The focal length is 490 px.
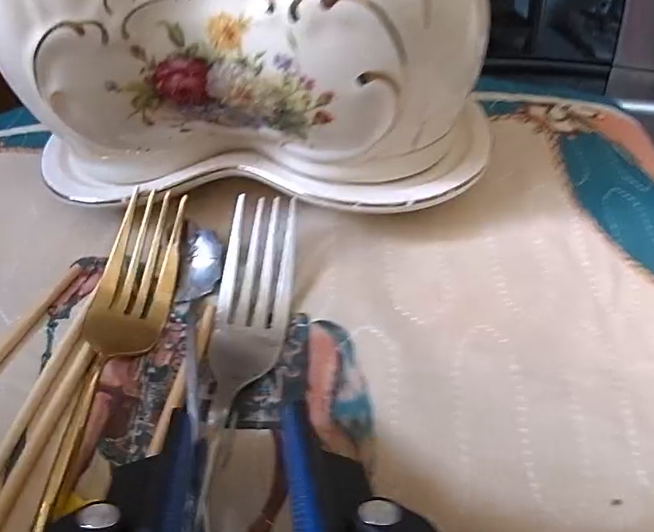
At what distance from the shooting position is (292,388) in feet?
0.455

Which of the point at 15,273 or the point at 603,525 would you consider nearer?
the point at 603,525

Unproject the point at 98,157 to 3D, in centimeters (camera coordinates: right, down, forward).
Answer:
(-8.2, -4.1, 16.4)

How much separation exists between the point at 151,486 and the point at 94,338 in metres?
0.081

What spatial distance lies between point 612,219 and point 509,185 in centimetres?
4.6

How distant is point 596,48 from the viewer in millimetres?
1471

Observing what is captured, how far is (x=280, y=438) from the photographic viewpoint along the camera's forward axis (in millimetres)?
128

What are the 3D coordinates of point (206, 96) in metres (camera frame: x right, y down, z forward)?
(-0.036, -0.053, 0.143)

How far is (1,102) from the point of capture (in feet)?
1.281

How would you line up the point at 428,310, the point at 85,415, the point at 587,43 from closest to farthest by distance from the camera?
the point at 85,415 < the point at 428,310 < the point at 587,43

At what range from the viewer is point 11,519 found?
0.108 m

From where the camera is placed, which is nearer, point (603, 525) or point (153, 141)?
point (603, 525)

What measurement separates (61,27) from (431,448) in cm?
15.5

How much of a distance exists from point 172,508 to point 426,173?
0.127 meters

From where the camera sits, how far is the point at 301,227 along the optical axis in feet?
0.585

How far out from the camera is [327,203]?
16.1 cm

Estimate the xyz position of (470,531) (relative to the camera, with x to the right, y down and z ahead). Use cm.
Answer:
(3.9, 6.6, 10.8)

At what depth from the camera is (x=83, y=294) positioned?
16.4 centimetres

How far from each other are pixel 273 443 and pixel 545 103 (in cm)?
20.9

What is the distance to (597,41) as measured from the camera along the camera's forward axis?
146.8 centimetres

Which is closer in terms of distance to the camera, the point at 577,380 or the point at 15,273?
the point at 577,380

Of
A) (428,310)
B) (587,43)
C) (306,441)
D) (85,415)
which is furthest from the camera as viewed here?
(587,43)

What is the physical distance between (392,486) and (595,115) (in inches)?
8.37
